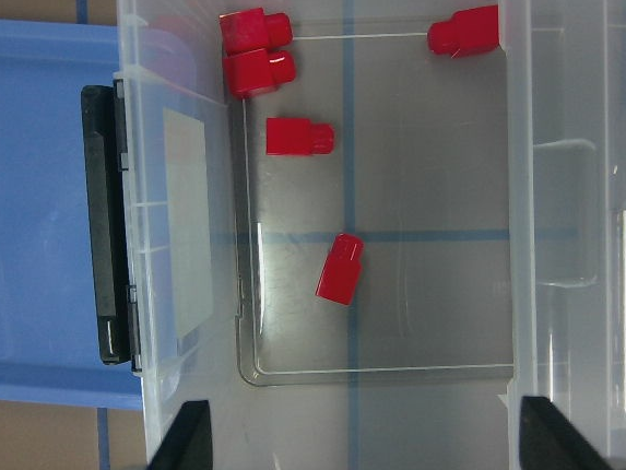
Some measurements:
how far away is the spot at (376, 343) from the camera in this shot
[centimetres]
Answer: 46.3cm.
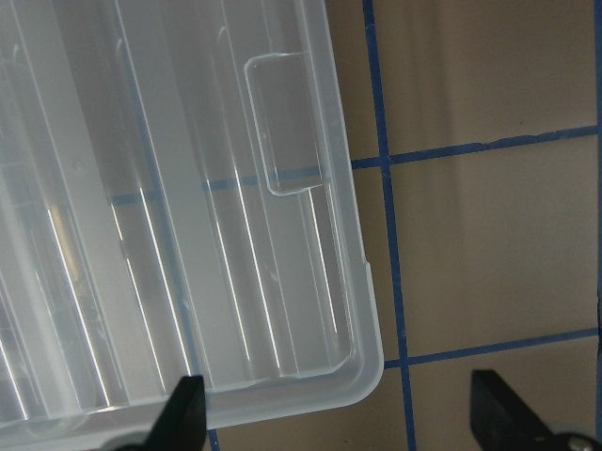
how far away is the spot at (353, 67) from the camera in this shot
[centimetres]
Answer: 44.1cm.
